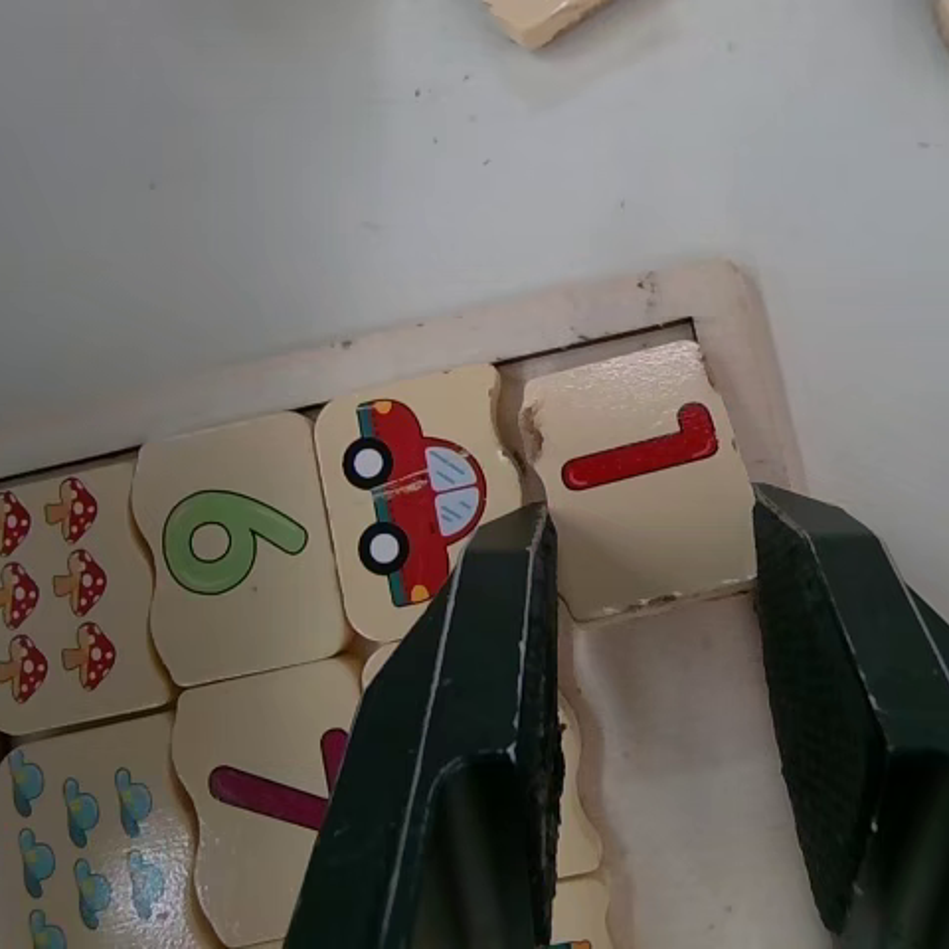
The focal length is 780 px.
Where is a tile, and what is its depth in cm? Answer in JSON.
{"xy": [228, 503], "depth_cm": 11.2}
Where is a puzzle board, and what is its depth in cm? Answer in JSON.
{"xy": [627, 671], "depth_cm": 10.7}
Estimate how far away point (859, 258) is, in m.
0.113
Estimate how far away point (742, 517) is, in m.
0.100
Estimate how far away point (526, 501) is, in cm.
10.9
